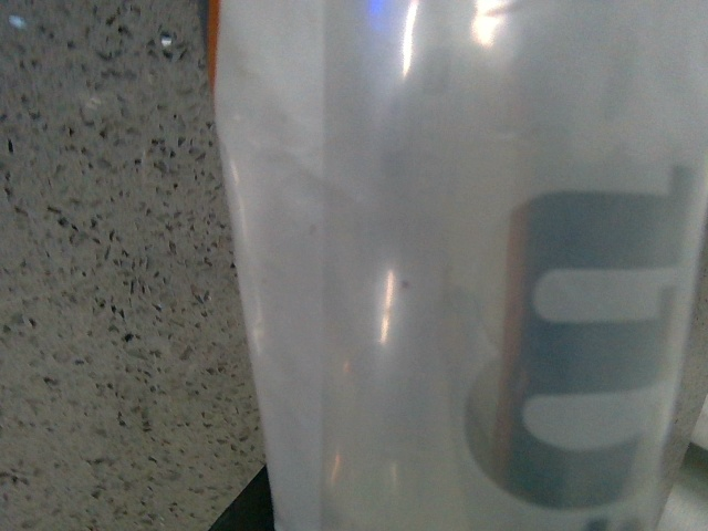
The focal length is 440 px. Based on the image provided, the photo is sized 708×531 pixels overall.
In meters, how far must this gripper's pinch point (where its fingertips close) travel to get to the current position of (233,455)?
0.072

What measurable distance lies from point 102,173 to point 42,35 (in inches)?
1.18

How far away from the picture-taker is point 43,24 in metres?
0.094

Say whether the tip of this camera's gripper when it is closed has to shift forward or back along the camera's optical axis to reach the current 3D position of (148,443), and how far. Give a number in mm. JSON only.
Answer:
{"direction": "forward", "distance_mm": 26}

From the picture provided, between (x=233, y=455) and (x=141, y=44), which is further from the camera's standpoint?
(x=233, y=455)

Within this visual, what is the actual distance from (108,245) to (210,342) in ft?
0.126

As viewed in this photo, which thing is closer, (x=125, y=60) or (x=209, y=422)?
(x=125, y=60)

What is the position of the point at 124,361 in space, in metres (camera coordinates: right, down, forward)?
(-0.062, 0.024, 0.117)

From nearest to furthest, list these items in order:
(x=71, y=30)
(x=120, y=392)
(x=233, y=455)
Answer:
1. (x=71, y=30)
2. (x=120, y=392)
3. (x=233, y=455)

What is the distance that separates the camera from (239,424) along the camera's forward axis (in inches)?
5.49

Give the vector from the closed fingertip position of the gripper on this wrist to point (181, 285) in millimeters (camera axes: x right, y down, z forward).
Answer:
(-55, -18, 20)

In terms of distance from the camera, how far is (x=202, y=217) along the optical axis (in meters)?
0.119

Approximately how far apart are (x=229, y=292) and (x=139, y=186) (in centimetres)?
3.7

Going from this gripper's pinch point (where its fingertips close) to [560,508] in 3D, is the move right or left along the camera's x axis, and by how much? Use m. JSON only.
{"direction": "right", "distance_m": 0.020}

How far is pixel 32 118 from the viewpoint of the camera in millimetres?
97

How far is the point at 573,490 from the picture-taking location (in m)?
0.061

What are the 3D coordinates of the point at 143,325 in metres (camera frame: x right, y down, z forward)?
(-0.057, 0.015, 0.117)

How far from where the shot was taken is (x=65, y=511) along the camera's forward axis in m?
0.120

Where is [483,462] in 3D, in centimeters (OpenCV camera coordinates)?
(2.1, 3.2, 7.3)

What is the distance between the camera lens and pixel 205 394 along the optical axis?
13.1 cm

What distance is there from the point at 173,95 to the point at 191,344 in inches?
2.63

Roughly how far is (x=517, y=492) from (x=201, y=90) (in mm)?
112

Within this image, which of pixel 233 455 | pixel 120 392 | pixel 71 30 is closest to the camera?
pixel 71 30

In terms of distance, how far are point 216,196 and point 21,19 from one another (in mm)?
54

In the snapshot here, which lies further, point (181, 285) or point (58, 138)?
point (181, 285)

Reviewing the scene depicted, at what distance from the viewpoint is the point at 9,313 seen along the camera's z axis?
102 mm

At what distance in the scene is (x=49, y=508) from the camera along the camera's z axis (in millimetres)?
117
